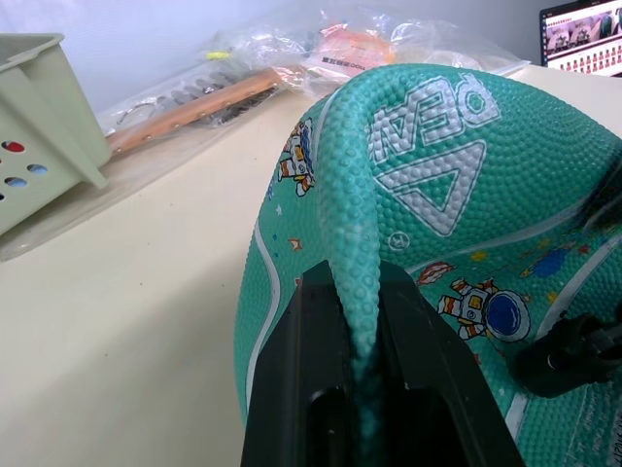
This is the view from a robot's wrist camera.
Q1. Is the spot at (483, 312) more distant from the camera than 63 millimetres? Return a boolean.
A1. true

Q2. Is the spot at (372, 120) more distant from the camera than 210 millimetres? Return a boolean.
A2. false

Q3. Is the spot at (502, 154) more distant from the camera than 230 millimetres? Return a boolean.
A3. false

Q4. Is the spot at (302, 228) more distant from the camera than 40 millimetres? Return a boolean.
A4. true

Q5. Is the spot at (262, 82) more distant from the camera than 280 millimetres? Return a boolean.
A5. true

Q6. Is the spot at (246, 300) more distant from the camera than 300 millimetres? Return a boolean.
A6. false

